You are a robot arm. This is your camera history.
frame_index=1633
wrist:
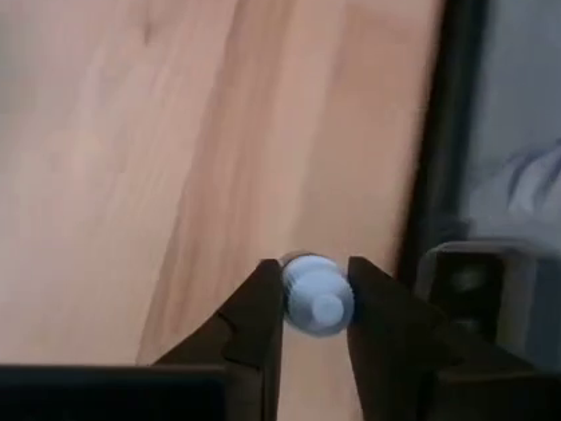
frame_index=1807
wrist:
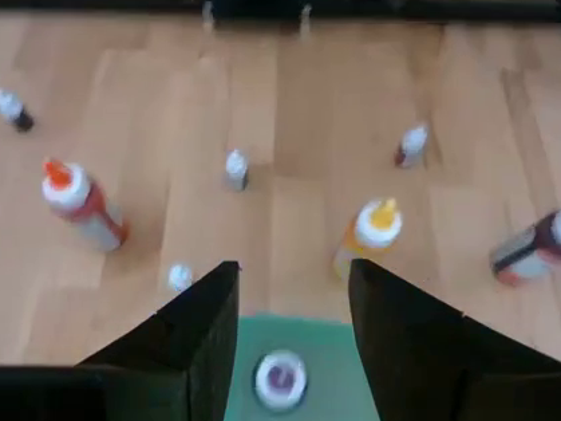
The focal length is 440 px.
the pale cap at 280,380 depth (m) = 0.307
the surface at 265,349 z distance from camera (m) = 0.341
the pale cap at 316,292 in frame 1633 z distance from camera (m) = 0.089
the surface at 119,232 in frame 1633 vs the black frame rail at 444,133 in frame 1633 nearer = surface at 119,232 in frame 1633
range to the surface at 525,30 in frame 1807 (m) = 0.511
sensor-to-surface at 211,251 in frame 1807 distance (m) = 0.374
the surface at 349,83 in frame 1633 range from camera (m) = 0.200
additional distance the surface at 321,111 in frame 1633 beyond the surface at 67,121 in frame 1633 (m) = 0.038
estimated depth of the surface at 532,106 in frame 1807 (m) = 0.461
